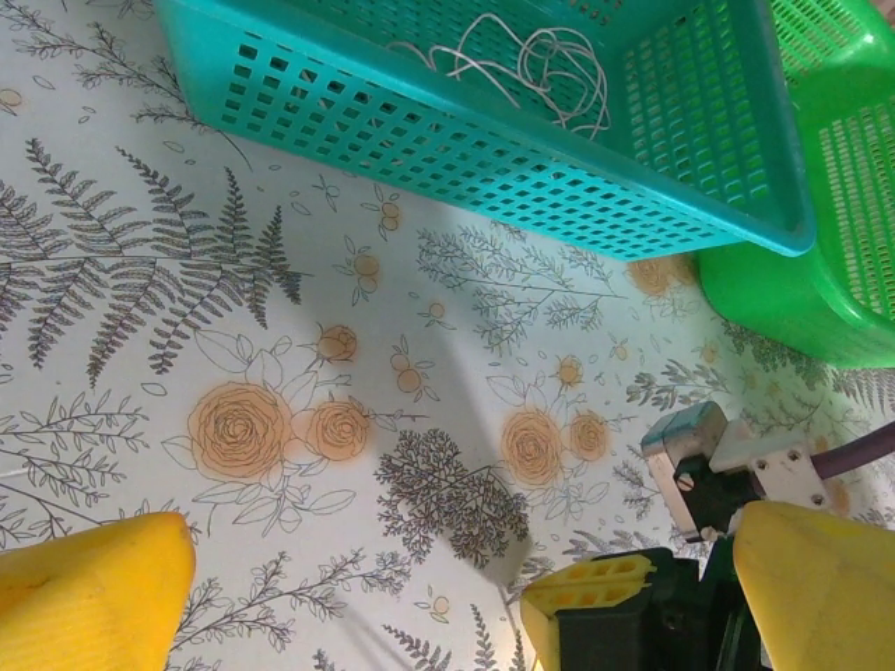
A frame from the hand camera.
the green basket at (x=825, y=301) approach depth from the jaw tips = 231 millimeters.
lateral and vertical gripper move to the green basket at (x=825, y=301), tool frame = Right 221 millimeters and down 50 millimeters.
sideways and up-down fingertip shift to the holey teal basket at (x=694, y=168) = Right 155 millimeters and up 16 millimeters.
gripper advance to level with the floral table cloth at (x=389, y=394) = 150 millimeters.
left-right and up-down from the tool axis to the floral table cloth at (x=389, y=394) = Left 32 millimeters and down 66 millimeters.
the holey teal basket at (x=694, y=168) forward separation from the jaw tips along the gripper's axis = 296 millimeters.
